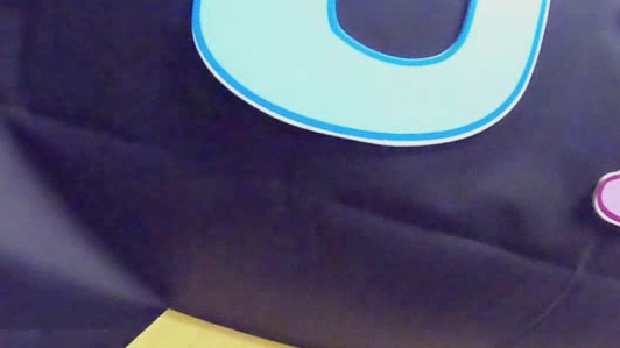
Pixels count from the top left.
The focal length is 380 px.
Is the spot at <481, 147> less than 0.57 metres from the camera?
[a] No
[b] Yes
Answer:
b
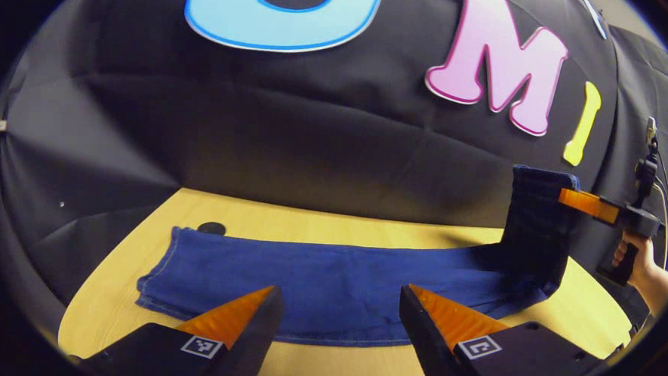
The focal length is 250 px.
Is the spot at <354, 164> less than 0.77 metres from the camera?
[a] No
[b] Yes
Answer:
b
